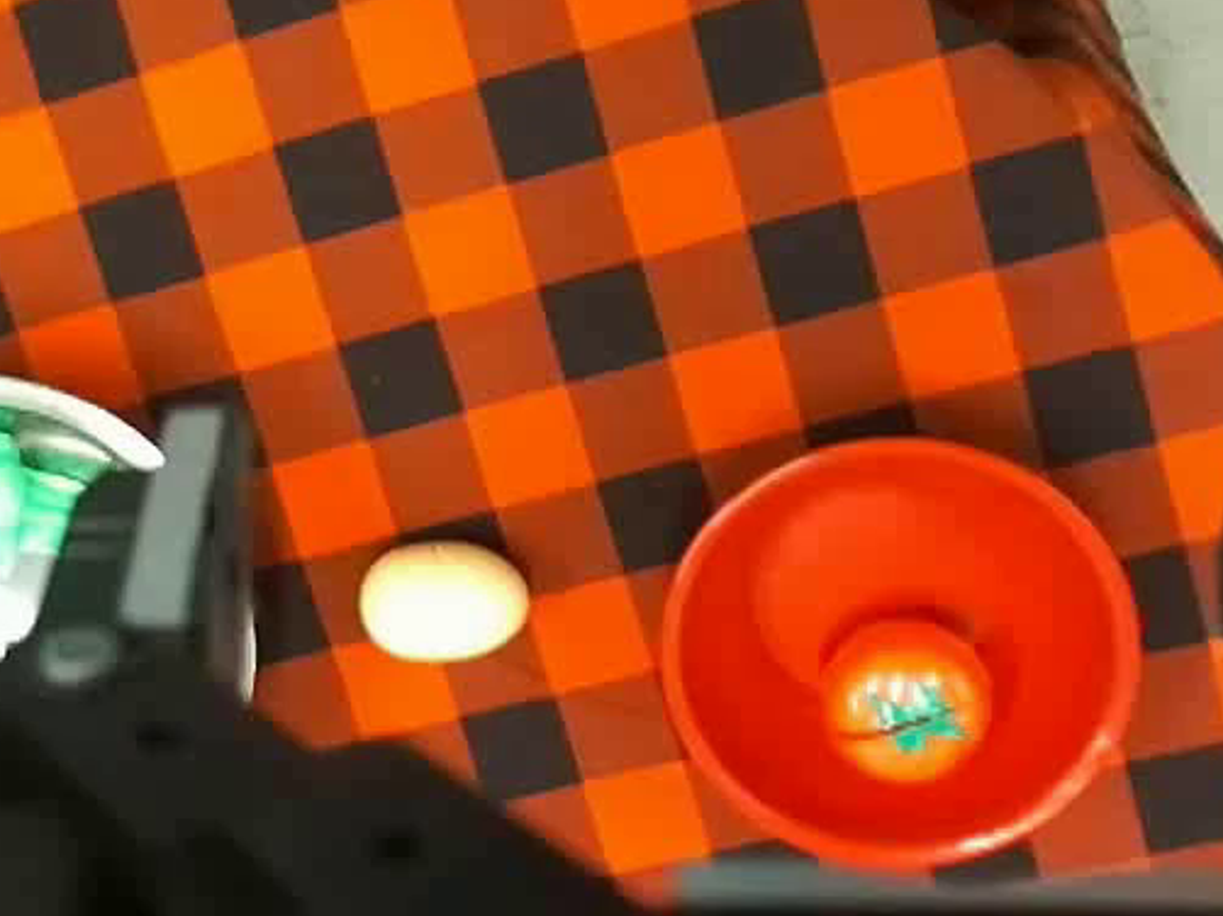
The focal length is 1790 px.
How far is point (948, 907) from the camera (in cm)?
9.7
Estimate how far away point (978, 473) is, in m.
0.63
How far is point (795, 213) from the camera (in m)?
0.66
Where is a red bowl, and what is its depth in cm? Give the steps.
Pixel: (892, 532)
Edges: (726, 507), (1074, 793)
Span in pixels = √((1074 - 726)² + (793 - 507)²) = 450 px
Real span ≈ 16.1 cm
Distance = focal length × real span / span in pixels = 1790 × 16.1 / 450 = 64.0 cm
